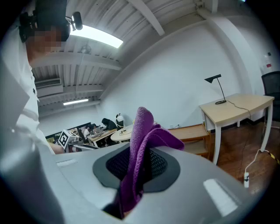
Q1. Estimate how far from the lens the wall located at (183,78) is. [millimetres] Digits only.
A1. 1181

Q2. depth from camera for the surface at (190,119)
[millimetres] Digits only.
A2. 1257

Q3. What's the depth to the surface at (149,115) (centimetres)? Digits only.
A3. 10.7

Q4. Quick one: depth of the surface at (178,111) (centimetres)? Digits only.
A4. 141.6

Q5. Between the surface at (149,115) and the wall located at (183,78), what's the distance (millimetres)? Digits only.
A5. 1567

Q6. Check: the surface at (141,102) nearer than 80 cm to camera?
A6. No

